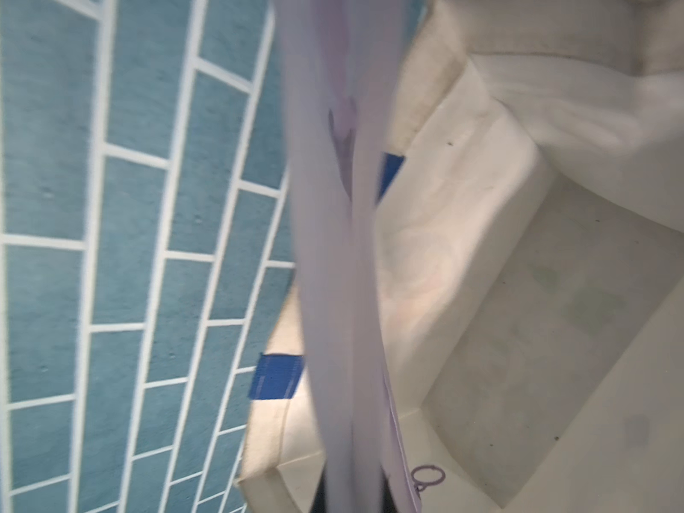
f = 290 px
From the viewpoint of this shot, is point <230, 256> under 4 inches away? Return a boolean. False
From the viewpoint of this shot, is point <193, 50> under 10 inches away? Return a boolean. True
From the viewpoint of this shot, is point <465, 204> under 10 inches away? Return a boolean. True
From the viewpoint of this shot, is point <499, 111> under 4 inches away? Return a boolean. False
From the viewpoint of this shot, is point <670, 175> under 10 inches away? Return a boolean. True
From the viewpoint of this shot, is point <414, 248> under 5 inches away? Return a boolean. False
